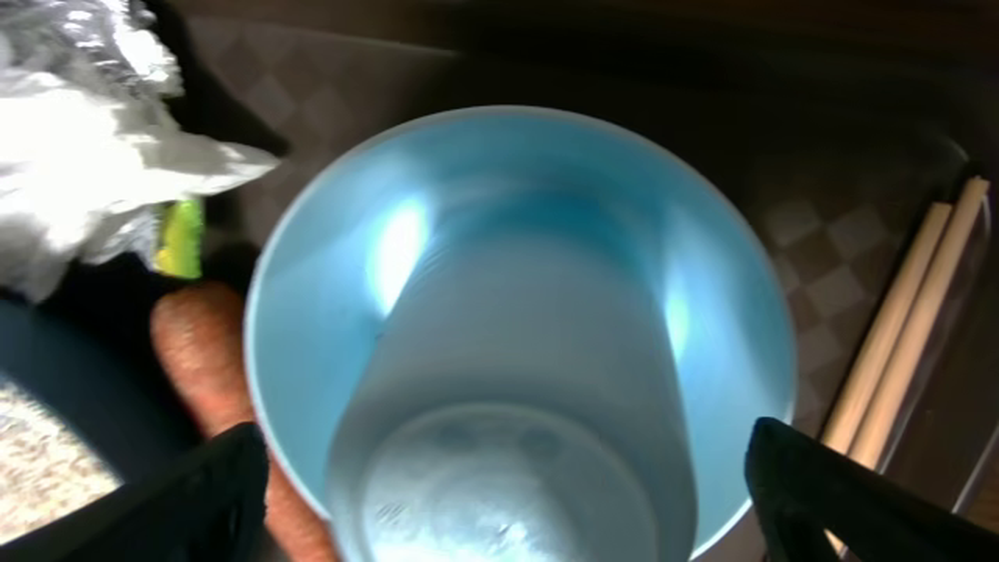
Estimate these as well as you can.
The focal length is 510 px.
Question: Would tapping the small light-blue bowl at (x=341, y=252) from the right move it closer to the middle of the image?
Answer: no

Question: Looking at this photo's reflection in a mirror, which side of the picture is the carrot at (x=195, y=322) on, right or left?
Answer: right

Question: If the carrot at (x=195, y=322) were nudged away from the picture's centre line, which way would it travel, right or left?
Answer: left

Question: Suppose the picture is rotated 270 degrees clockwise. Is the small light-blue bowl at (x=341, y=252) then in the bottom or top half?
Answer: bottom

